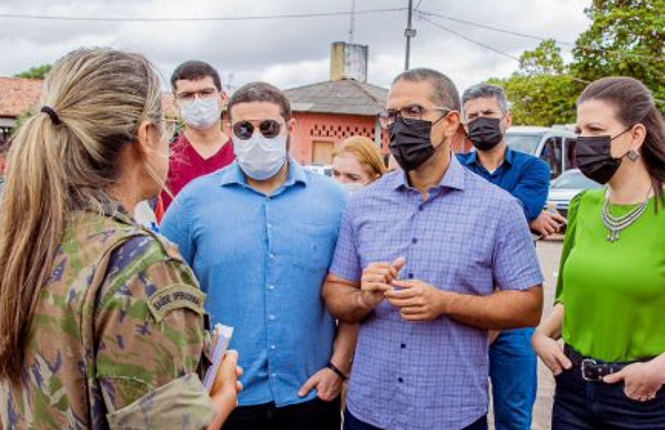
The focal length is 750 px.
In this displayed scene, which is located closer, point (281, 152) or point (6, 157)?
point (6, 157)

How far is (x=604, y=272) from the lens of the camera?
2.49m

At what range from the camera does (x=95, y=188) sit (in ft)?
6.00

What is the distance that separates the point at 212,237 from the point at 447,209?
0.90m

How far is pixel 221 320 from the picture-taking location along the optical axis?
2.94 metres

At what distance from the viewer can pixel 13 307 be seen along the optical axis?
169cm

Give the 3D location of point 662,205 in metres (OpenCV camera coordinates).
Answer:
(1.14, -0.04, 2.48)

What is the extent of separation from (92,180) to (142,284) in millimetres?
321

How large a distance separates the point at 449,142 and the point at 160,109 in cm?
130

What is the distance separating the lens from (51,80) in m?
1.91

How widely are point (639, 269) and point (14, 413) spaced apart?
6.16ft

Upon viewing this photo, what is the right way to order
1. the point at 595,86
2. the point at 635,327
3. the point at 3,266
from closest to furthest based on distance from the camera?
the point at 3,266 → the point at 635,327 → the point at 595,86

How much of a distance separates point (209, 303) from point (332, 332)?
49 cm

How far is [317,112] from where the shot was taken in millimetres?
34353

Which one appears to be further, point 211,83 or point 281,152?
point 211,83

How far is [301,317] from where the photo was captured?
9.60 feet

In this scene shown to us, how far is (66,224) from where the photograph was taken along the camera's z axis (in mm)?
1741

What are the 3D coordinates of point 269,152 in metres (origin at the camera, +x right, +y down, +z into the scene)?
(-0.24, -0.24, 3.06)

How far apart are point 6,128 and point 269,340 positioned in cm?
4167

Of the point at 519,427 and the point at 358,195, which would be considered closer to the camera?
the point at 358,195

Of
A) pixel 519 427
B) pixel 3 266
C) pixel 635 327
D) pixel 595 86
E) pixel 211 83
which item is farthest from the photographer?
pixel 211 83

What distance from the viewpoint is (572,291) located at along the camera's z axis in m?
2.60

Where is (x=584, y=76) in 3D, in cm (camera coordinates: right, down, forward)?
(1057, -585, 3101)
